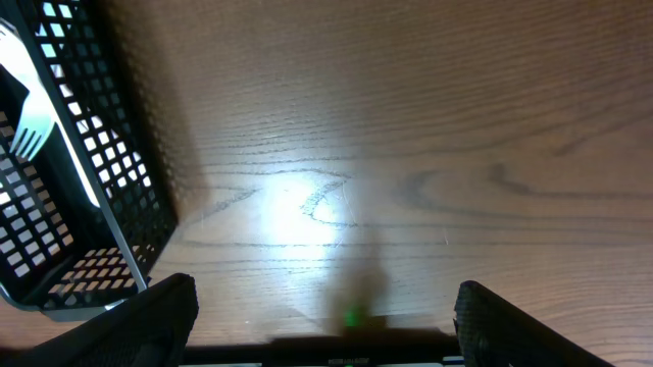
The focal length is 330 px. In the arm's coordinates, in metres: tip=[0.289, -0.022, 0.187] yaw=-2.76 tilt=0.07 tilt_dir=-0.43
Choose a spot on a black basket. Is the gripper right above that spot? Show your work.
Black basket: pixel (80, 248)
Where the gripper would land: (335, 135)
Gap right in the picture ≈ -0.254 m
Gap up in the picture ≈ -0.118 m
Picture right, in the arm's axes = (cos(yaw), sin(yaw)) = (cos(-2.76), sin(-2.76)) = (-0.928, -0.372)
Picture up, in the arm's axes = (-sin(yaw), cos(yaw)) = (0.372, -0.928)
Move = gap right * picture right + gap up * picture up = -0.254 * (-0.928, -0.372) + (-0.118) * (0.372, -0.928) = (0.192, 0.204) m
Goal = tip + move = (0.289, -0.022) + (0.192, 0.204) = (0.481, 0.182) m
Distance to move = sqrt(0.192^2 + 0.204^2) = 0.280 m
Lined up (within 0.02 m)? 0.280 >= 0.02, so no
